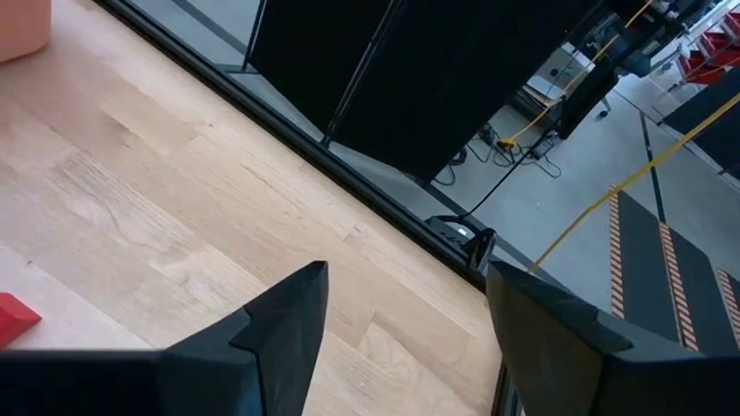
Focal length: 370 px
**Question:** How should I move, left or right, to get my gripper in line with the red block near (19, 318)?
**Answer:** left

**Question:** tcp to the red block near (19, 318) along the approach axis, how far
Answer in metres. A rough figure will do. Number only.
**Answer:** 0.10

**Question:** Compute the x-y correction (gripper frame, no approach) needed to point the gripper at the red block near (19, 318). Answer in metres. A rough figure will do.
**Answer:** left 0.24 and down 0.09

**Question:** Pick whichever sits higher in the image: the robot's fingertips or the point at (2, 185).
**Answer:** the point at (2, 185)

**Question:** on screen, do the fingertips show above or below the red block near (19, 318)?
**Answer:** above

